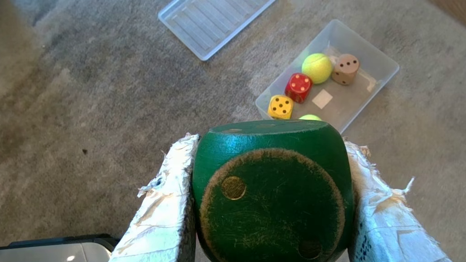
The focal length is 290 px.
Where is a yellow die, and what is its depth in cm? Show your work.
Pixel: (281, 102)
Endpoints: (269, 104), (292, 110)
Apparent size = sqrt((292 - 269)^2 + (110 - 104)^2) = 24 px
Physical size ≈ 5.0 cm
Distance = focal length * physical size / apparent size = 290 * 5.0 / 24 = 60.4 cm
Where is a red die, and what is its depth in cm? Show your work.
Pixel: (299, 85)
Endpoints: (292, 99), (304, 74)
Apparent size = sqrt((304 - 292)^2 + (99 - 74)^2) = 28 px
Physical size ≈ 5.8 cm
Distance = focal length * physical size / apparent size = 290 * 5.8 / 28 = 60.1 cm
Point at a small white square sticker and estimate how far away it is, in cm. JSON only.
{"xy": [323, 98], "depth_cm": 67.1}
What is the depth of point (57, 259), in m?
0.393
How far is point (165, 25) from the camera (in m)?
0.736
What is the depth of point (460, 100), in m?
0.659
